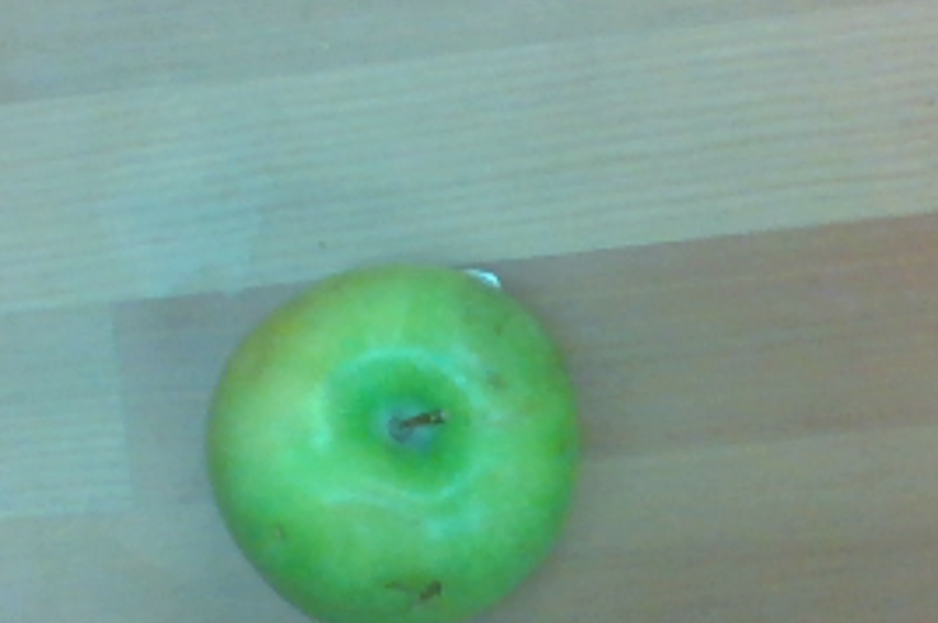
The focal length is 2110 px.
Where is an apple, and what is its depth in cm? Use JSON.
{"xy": [393, 418], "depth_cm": 35.8}
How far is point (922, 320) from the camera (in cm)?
40.9
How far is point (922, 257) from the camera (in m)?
0.409
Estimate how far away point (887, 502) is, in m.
0.407
